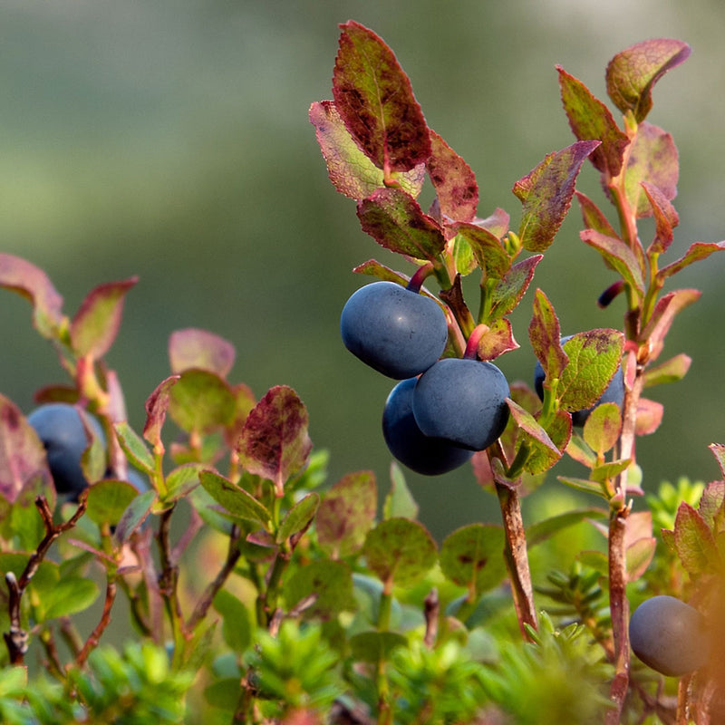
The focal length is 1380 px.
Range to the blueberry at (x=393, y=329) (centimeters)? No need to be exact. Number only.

11

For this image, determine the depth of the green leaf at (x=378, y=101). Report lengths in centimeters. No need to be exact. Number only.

11

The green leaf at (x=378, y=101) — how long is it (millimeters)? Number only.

12

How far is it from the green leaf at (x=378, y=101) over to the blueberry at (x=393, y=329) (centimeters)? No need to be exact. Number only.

2

